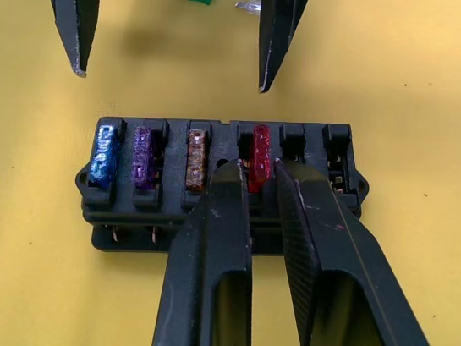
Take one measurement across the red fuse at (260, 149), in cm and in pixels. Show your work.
Real size ~ 2.2 cm
Opposite edges: (260, 124), (260, 187)
Size in pixels = 187 - 124 = 63 px
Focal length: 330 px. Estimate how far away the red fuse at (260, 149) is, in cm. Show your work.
Distance from the camera = focal length * real size / size in pixels = 330 * 2.2 / 63 = 11.5 cm
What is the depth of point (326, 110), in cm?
15.1
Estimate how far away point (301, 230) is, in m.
0.066
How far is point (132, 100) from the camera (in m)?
0.150
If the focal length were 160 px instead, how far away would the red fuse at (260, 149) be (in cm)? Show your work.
Distance from the camera = focal length * real size / size in pixels = 160 * 2.2 / 63 = 5.6 cm
